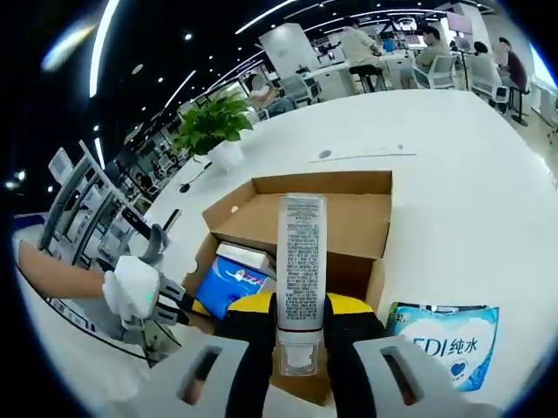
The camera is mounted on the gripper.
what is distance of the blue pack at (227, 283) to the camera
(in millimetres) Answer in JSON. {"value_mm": 261}
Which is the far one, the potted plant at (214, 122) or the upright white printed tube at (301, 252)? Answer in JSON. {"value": "potted plant"}
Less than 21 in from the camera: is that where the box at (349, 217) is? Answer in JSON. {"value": true}
